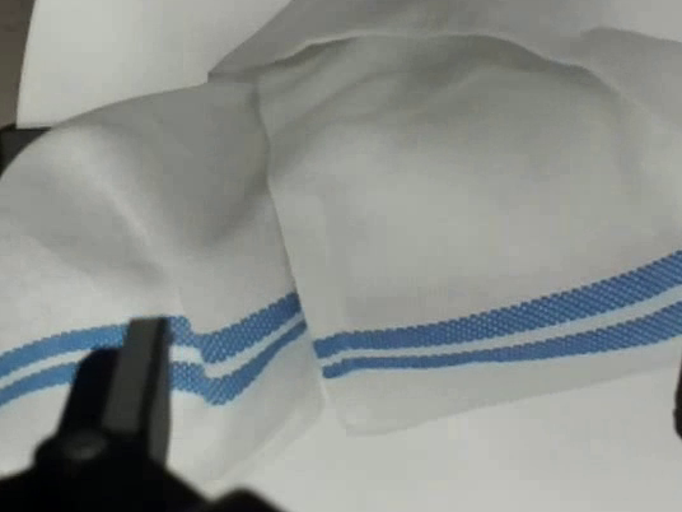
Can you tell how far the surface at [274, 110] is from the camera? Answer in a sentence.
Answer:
The camera is 11.2 inches from the surface at [274, 110].
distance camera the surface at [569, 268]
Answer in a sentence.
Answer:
Its depth is about 10.0 inches.
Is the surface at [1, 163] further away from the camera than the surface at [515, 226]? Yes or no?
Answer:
Yes.
